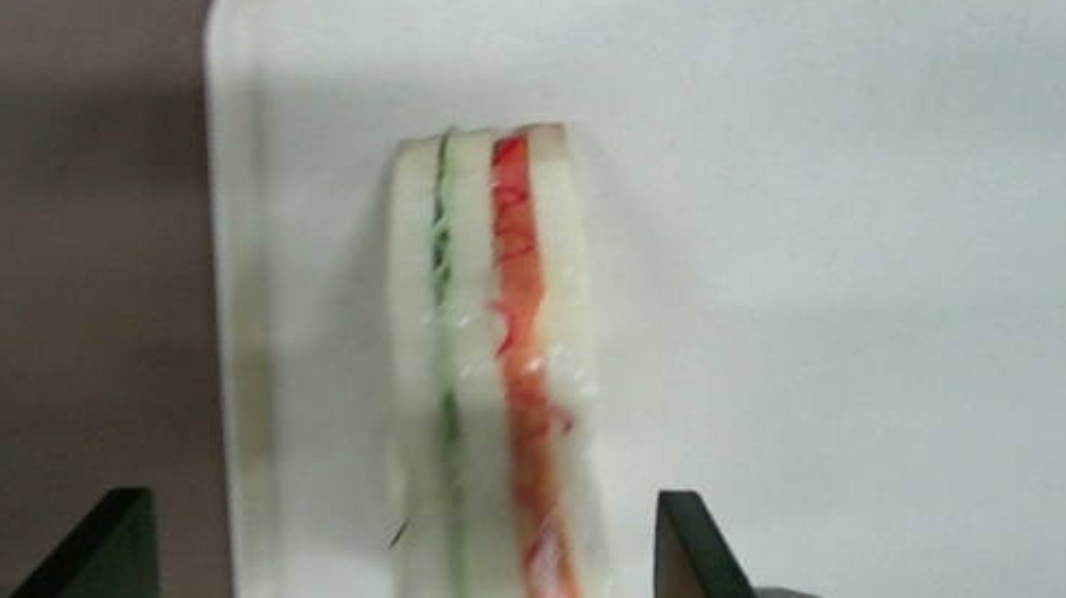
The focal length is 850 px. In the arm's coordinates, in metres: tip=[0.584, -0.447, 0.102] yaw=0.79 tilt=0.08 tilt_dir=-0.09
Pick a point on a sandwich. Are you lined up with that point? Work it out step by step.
Sandwich: pixel (499, 437)
Spot straight below the gripper: (414, 421)
Offset right in the image ≈ 0.020 m
Offset up in the image ≈ -0.003 m
Image right, in the arm's axes = (cos(yaw), sin(yaw)) = (cos(0.79), sin(0.79)) = (0.704, 0.710)
Image up, in the arm's axes = (-sin(yaw), cos(yaw)) = (-0.710, 0.704)
Move = offset right × image right + offset up × image up = 0.020 × (0.704, 0.710) + (-0.003) × (-0.710, 0.704) = (0.016, 0.012) m
New position = tip + move = (0.584, -0.447) + (0.016, 0.012) = (0.600, -0.435) m
Length of the move = √(0.016² + 0.012²) = 0.02000 m
Lined up (within 0.02 m)? 0.02000 ≥ 0.02, so no
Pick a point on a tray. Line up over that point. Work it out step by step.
Tray: pixel (907, 177)
Spot straight below the gripper: (414, 421)
Offset right in the image ≈ 0.149 m
Offset up in the image ≈ 0.044 m
Image right, in the arm's axes = (cos(yaw), sin(yaw)) = (cos(0.79), sin(0.79)) = (0.704, 0.710)
Image up, in the arm's axes = (-sin(yaw), cos(yaw)) = (-0.710, 0.704)
Move = offset right × image right + offset up × image up = 0.149 × (0.704, 0.710) + 0.044 × (-0.710, 0.704) = (0.074, 0.137) m
New position = tip + move = (0.584, -0.447) + (0.074, 0.137) = (0.658, -0.310) m
Length of the move = √(0.074² + 0.137²) = 0.156 m
Already lined up (within 0.02 m)? 0.156 ≥ 0.02, so no
